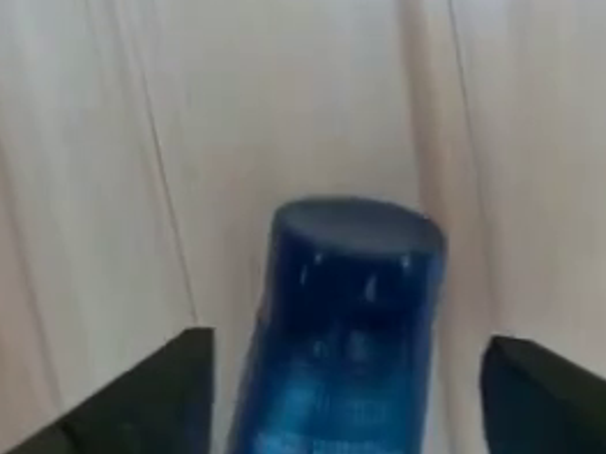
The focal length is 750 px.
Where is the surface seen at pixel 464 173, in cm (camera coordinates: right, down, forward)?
(2.9, -1.0, 13.8)

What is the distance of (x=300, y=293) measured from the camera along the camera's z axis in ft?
0.356

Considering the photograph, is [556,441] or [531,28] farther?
[531,28]

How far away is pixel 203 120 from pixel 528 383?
0.251ft

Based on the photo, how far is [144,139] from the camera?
139 mm

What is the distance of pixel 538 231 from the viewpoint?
140mm

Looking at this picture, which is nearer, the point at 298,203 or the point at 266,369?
the point at 266,369

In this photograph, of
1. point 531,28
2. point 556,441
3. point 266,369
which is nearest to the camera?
point 556,441

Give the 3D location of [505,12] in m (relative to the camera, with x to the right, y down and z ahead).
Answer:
(0.035, -0.038, 0.133)

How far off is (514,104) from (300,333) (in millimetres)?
60

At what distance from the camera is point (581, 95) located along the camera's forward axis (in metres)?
0.135

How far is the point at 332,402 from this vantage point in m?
0.103

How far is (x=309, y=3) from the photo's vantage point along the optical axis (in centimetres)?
13.3

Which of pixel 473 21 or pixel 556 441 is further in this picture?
pixel 473 21

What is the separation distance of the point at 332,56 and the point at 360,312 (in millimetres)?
51

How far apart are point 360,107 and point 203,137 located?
0.029 metres

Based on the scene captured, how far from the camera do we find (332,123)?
0.137 meters

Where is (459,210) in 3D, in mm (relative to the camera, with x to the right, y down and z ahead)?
(29, -3, 139)

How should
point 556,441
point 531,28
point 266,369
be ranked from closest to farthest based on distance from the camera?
point 556,441, point 266,369, point 531,28

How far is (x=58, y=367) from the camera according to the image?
0.148 metres

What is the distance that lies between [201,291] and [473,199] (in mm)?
54

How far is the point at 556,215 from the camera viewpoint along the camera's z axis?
0.456ft

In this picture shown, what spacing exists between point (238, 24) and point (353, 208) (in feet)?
0.128
